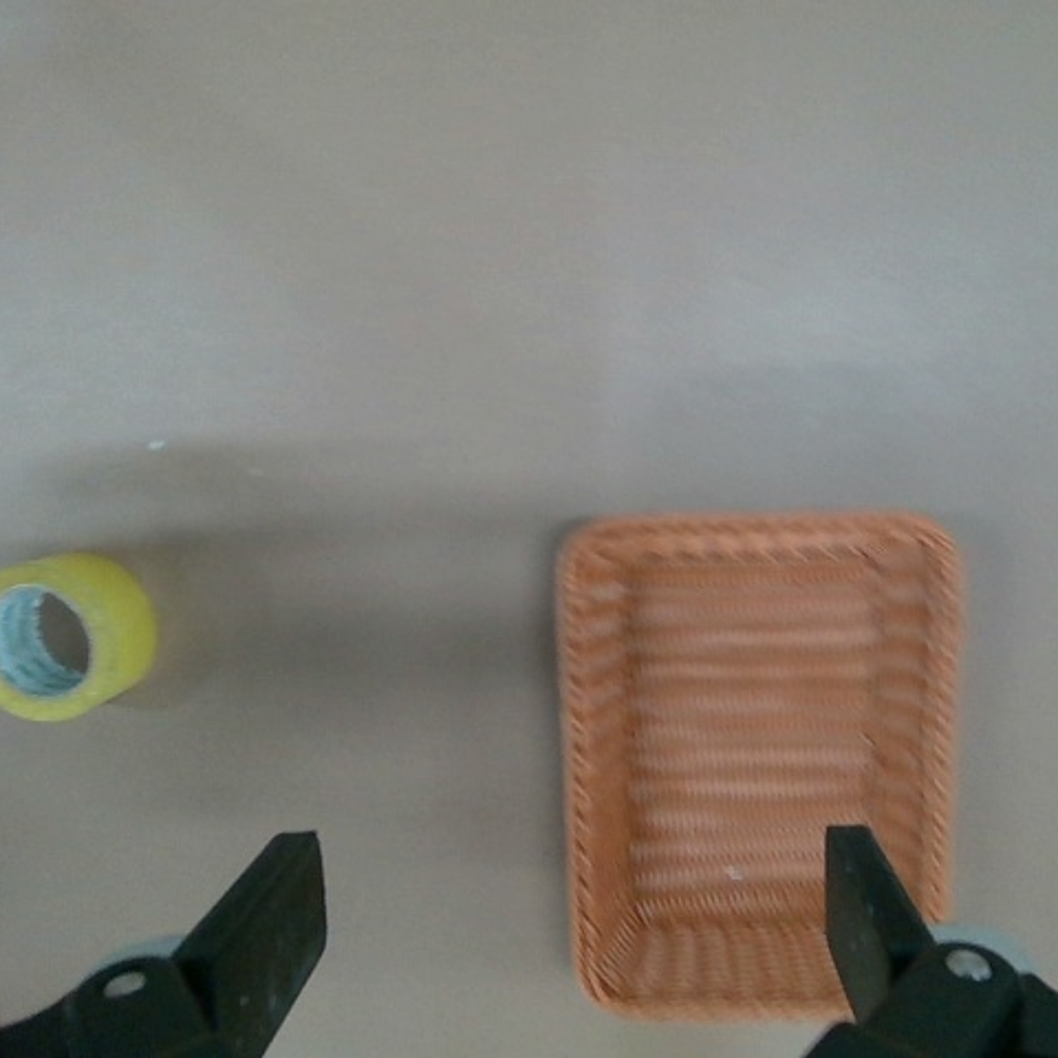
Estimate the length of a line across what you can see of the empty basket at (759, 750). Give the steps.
Real size ≈ 24.5 cm
Edge pixels: (565, 765), (953, 765)
Apparent size = 953 - 565 = 388 px
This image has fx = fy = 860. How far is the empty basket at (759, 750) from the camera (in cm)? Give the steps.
Distance from the camera = focal length * real size / apparent size = 860 * 24.5 / 388 = 54.3 cm
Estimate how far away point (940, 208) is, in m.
0.54
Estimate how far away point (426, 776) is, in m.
0.62
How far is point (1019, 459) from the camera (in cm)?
56.3
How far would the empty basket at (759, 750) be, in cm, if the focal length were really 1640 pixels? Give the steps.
Distance from the camera = focal length * real size / apparent size = 1640 * 24.5 / 388 = 103.6 cm
